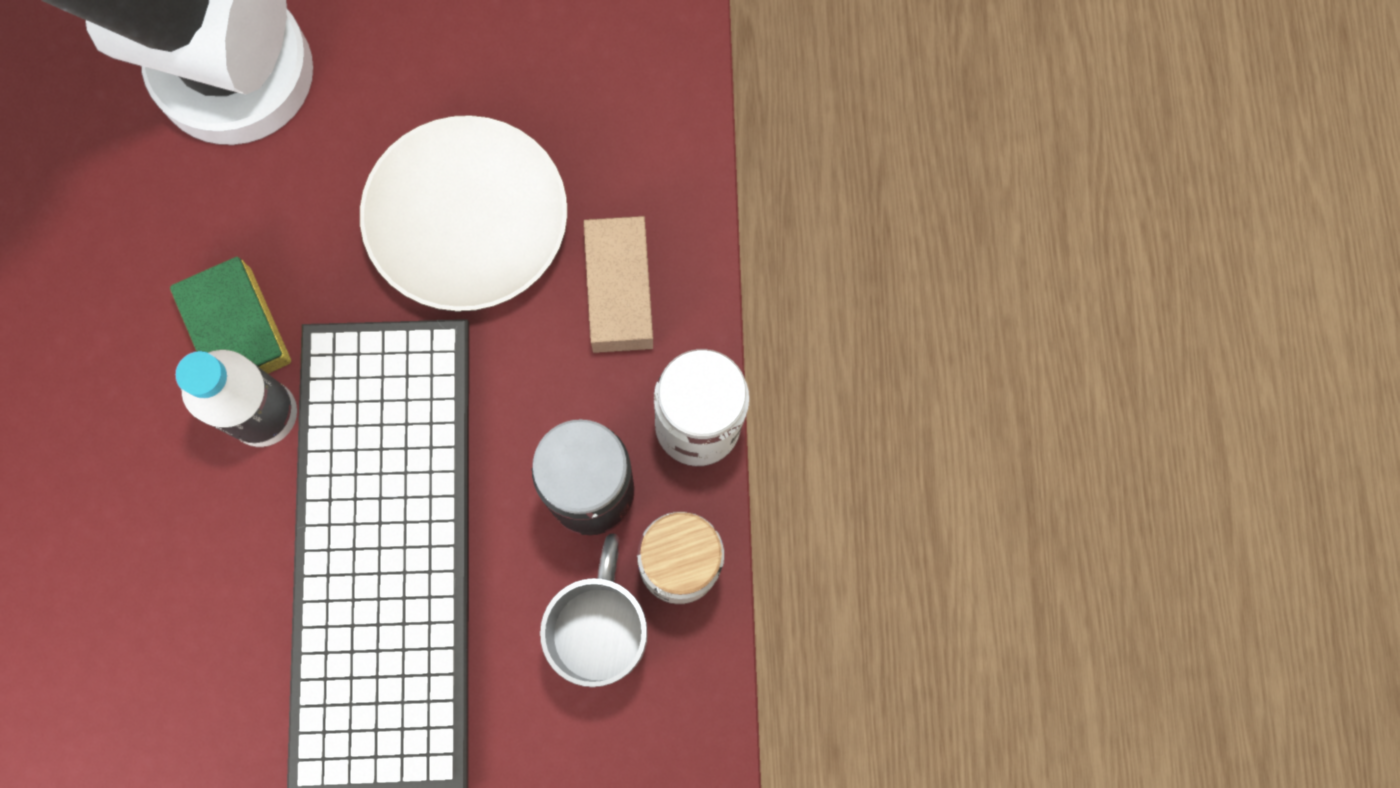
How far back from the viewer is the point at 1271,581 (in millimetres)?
1839

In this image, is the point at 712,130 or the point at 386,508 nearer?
the point at 386,508

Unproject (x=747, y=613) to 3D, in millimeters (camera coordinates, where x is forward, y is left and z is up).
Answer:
(943, -36, -169)

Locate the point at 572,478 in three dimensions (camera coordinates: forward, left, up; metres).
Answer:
(0.822, 0.085, -0.057)

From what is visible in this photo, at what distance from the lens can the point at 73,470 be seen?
951 millimetres

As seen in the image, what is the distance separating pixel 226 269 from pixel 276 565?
0.766 ft

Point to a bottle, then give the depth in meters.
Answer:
[236, 397], 0.857 meters

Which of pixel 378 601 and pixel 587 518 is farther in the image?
pixel 378 601

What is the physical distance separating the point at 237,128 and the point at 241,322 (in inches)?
6.35

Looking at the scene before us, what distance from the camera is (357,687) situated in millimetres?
906

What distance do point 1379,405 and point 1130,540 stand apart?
1.498 ft

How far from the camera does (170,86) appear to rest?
983mm

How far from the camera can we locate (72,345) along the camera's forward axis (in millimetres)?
972

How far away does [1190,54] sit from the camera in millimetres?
2019

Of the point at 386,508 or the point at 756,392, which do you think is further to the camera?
the point at 756,392

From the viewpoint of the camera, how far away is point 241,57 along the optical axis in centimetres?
91.1

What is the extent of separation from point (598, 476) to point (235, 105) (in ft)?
1.46

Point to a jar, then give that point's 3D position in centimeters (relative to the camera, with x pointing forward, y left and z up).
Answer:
(584, 476), at (82.2, 7.7, -5.5)

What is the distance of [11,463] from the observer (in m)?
0.95
